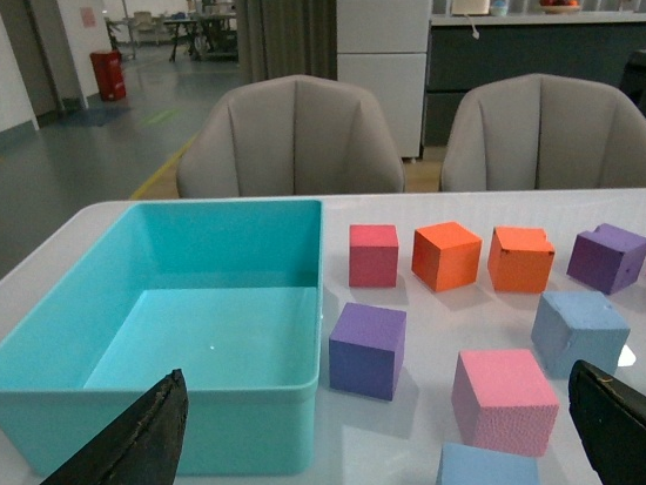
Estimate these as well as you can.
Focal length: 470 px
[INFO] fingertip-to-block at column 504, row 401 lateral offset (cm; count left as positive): -12
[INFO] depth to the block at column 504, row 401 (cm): 34
